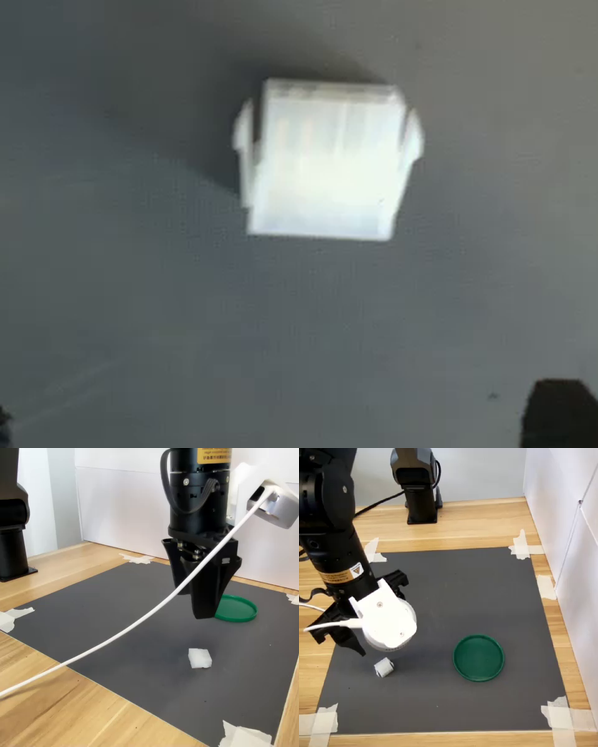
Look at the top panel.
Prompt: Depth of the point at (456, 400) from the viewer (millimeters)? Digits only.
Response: 209

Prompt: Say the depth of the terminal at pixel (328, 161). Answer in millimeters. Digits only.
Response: 171

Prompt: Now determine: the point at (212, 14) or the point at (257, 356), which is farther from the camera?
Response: point at (257, 356)

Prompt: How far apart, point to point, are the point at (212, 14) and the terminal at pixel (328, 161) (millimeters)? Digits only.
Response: 31

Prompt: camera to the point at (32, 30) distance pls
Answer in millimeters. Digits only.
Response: 169

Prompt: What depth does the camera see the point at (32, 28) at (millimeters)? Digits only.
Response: 169

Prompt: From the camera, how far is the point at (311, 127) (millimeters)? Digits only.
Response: 169

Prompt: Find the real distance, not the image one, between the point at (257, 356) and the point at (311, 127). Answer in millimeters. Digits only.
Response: 53

